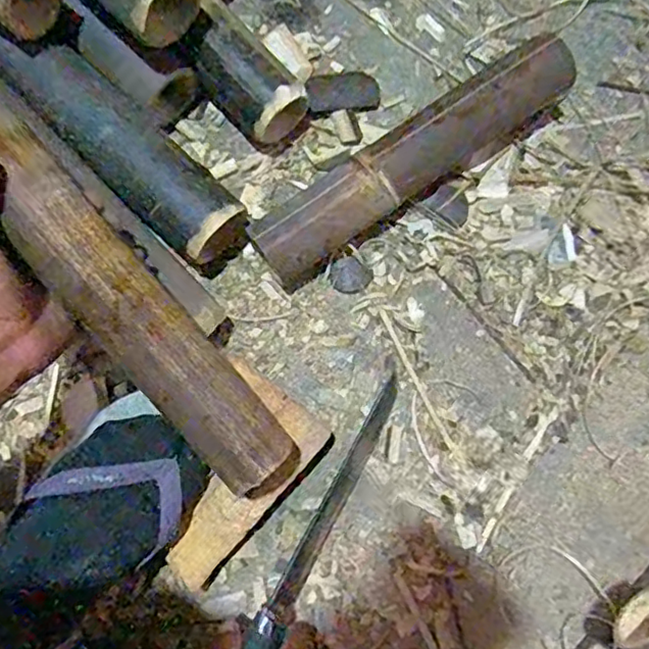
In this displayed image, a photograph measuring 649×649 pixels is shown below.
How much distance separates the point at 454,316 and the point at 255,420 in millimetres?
230

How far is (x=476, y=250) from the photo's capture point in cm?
57.1

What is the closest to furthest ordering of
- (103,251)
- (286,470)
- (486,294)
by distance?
(103,251)
(286,470)
(486,294)

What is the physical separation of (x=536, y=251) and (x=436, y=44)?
0.745ft

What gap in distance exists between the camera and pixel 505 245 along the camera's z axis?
57.2 centimetres

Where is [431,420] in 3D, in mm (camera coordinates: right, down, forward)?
(97, 87, 560)

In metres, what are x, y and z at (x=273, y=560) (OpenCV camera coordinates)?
(-0.044, 0.205, 0.536)

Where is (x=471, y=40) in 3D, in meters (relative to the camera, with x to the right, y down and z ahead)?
(0.144, -0.278, 0.604)

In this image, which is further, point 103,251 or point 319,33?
point 319,33

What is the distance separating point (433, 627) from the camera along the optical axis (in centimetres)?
53.1

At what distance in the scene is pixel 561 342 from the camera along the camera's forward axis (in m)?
0.566

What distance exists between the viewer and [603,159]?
0.591 meters

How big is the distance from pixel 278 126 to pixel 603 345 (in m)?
0.358

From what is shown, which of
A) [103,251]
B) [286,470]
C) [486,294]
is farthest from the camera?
[486,294]

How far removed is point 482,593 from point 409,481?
0.113 m

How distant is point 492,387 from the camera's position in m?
0.567

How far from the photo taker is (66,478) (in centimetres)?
46.3

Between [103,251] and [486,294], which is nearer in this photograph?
[103,251]

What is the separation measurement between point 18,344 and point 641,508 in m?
0.523

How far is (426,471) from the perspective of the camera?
55.1cm

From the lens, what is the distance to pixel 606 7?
612 mm

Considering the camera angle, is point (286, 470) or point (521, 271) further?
point (521, 271)

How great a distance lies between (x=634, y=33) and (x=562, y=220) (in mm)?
211
